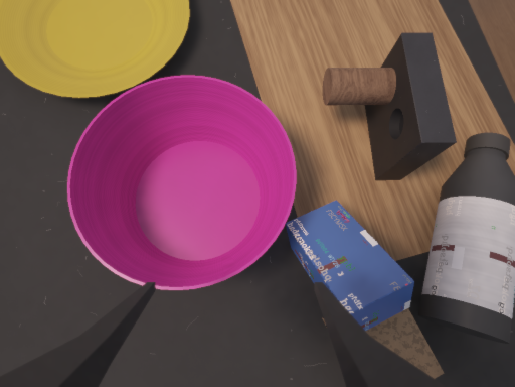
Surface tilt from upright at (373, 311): 35 degrees
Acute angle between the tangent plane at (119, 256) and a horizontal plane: 74 degrees
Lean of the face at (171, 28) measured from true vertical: 71 degrees
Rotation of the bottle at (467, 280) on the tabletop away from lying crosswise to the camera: 71 degrees
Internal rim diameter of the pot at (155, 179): 14.3 cm
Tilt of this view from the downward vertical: 16 degrees
